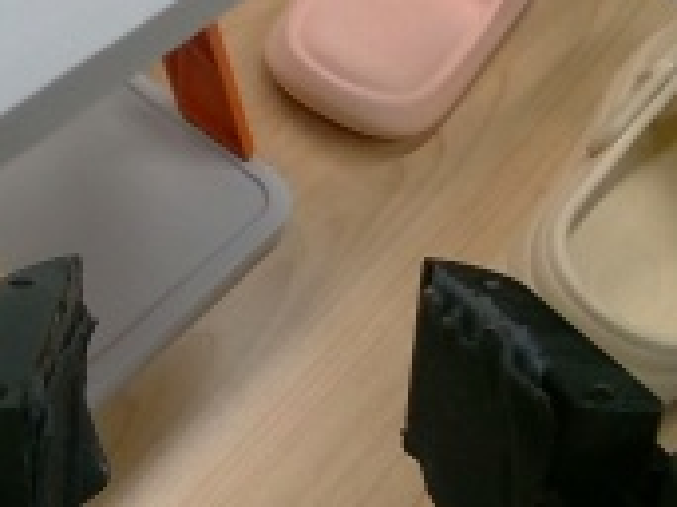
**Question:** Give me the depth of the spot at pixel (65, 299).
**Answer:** 3.7 inches or so.

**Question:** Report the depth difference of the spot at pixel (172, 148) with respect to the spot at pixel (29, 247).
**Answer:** By about 1.9 inches.

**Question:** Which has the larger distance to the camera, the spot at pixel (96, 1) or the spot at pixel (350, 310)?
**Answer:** Farther: the spot at pixel (350, 310)

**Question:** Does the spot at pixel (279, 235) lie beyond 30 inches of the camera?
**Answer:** no

